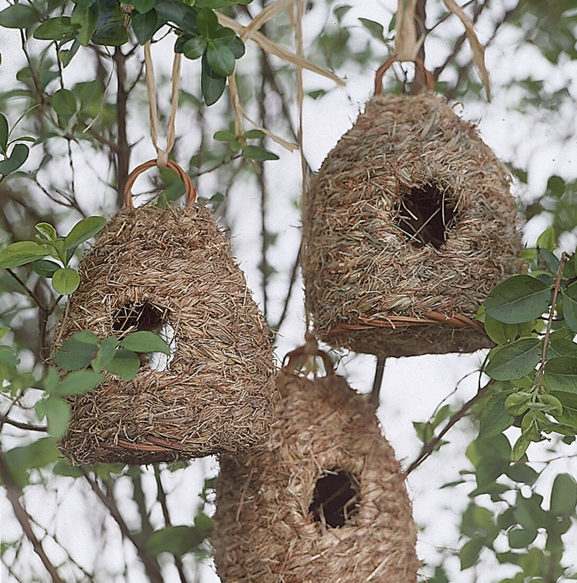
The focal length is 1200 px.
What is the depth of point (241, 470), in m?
0.70
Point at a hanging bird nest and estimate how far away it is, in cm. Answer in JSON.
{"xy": [199, 326], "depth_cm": 63.2}
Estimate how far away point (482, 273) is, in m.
0.67
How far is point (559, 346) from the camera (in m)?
0.62
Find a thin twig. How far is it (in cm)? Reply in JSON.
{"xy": [550, 320], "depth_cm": 60.5}
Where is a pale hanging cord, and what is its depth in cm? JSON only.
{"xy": [153, 105], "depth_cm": 68.3}
